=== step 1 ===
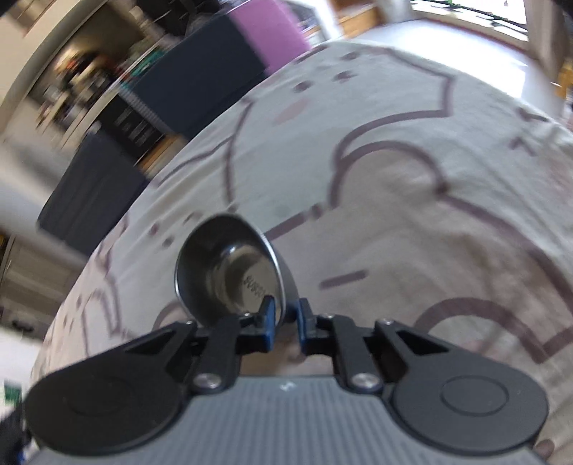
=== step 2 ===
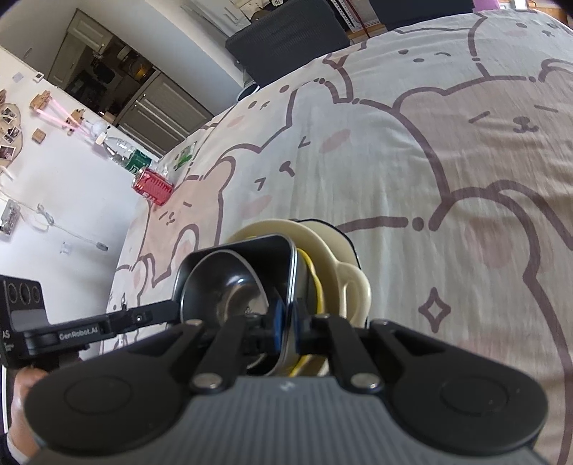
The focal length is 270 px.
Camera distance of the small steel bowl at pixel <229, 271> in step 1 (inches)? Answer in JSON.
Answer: {"value_in": 7.6}
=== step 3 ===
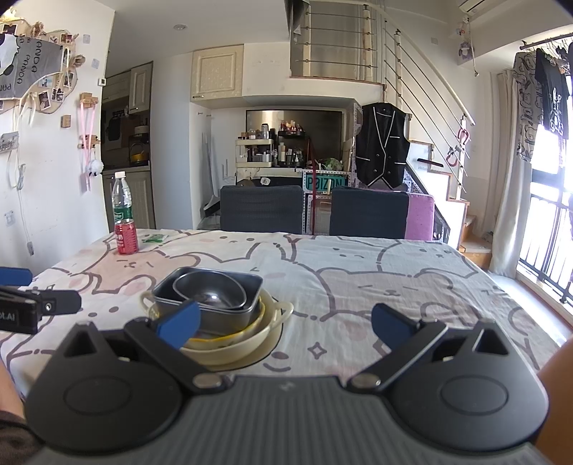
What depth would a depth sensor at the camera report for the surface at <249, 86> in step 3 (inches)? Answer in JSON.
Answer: {"value_in": 77.6}
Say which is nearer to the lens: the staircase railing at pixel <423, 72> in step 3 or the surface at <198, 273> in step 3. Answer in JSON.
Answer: {"value": "surface at <198, 273> in step 3"}
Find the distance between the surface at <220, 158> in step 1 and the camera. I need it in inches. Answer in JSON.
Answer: {"value_in": 12.9}
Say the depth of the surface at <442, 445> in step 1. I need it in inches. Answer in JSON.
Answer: {"value_in": 1.3}
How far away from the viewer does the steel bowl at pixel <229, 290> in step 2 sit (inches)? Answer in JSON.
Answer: {"value_in": 8.2}
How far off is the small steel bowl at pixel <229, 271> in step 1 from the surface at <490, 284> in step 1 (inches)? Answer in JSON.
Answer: {"value_in": 7.3}
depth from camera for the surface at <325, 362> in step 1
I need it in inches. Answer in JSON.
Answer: {"value_in": 6.7}
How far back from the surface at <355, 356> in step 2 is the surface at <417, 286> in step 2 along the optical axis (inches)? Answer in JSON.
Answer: {"value_in": 5.7}
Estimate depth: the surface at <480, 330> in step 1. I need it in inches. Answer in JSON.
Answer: {"value_in": 5.1}
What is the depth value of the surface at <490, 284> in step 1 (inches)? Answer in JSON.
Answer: {"value_in": 5.4}
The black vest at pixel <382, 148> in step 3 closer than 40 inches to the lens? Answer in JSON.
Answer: {"value": false}
